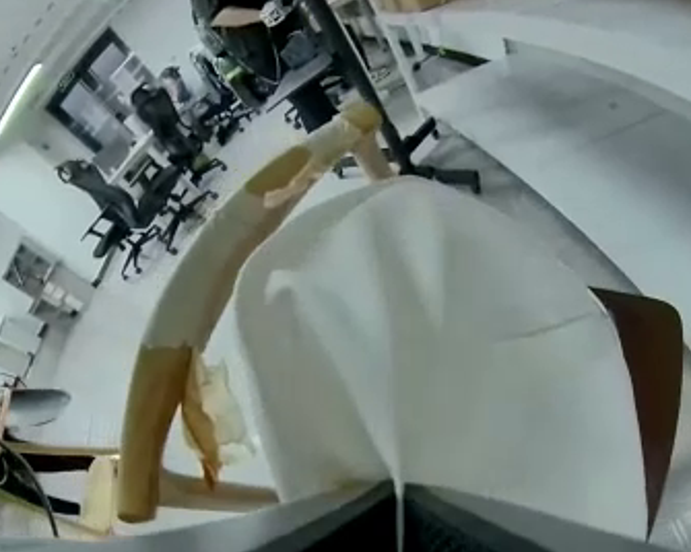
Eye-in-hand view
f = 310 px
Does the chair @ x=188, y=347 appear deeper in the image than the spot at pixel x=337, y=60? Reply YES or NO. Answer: NO
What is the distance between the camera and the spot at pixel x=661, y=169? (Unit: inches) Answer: 22.3 inches
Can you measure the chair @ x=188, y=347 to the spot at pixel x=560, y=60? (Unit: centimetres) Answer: 167.8 centimetres
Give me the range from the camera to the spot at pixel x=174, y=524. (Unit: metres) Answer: 0.968 metres
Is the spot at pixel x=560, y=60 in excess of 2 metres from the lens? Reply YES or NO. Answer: NO
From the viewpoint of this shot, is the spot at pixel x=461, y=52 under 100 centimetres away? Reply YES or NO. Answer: NO
